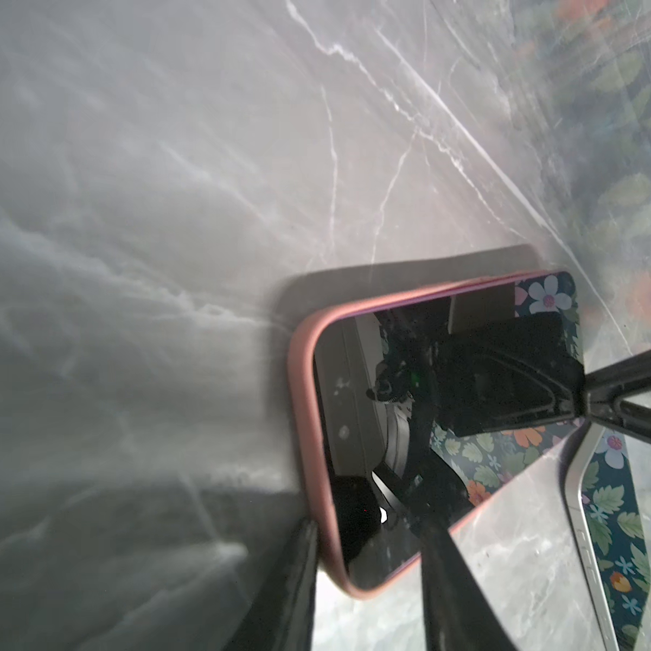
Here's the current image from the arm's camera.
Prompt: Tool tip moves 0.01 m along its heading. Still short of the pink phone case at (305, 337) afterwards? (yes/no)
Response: Yes.

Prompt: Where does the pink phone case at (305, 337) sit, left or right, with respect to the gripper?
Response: Should be left.

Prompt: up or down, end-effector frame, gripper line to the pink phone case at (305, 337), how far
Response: You need 0.044 m up.

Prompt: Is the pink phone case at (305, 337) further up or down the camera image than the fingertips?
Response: In the camera image, the pink phone case at (305, 337) appears further up.

